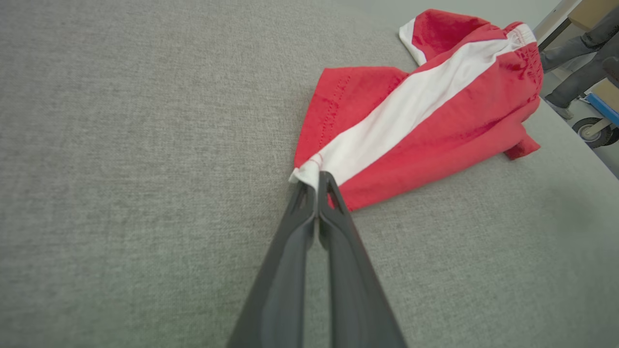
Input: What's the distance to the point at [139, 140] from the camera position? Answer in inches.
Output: 4.1
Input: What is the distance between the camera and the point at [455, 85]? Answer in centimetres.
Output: 18.3
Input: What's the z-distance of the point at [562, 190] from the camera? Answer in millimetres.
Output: 234
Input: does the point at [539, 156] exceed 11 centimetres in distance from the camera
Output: Yep
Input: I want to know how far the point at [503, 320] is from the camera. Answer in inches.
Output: 5.0
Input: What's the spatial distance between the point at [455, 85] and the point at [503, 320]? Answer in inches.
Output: 6.4
